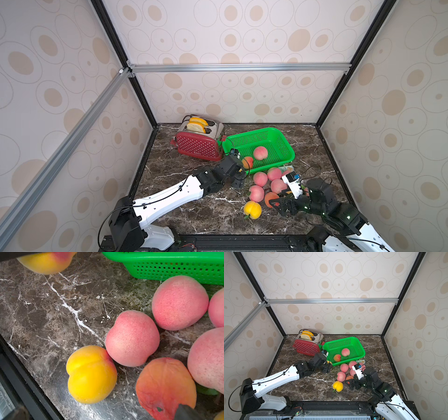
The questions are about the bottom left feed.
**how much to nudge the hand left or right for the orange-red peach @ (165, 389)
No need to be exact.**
For the fingers to line up with the orange-red peach @ (165, 389), the hand should shift 7 cm right.

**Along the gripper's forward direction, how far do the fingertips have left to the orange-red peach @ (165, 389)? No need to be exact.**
The forward distance from the fingertips along the gripper's pointing direction to the orange-red peach @ (165, 389) is 7 cm.

